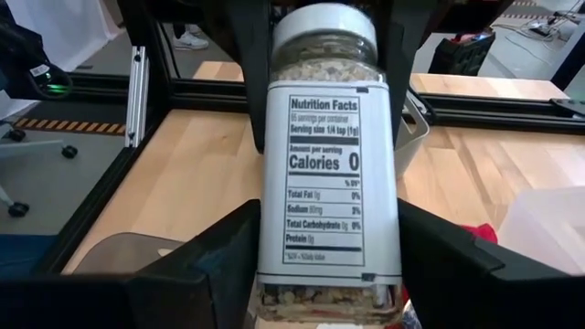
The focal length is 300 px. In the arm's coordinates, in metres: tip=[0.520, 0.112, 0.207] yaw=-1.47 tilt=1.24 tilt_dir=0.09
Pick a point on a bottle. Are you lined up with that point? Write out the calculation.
Bottle: at (330, 270)
Where the gripper would land, going straight down: (320, 215)
Error right in the picture ≈ 0.000 m
Error up in the picture ≈ -0.027 m
Picture right, in the arm's axes = (cos(yaw), sin(yaw)) = (cos(-1.47), sin(-1.47)) = (0.101, -0.995)
Picture up, in the arm's axes = (-sin(yaw), cos(yaw)) = (0.995, 0.101)
Move = error right × picture right + error up × picture up = 0.000 × (0.101, -0.995) + (-0.027) × (0.995, 0.101) = (-0.027, -0.003) m
Target = tip + move = (0.520, 0.112) + (-0.027, -0.003) = (0.493, 0.109) m
Length of the move = √((-0.027)² + (-0.003)²) = 0.027 m
Lined up (within 0.02 m)? 0.027 ≥ 0.02, so no
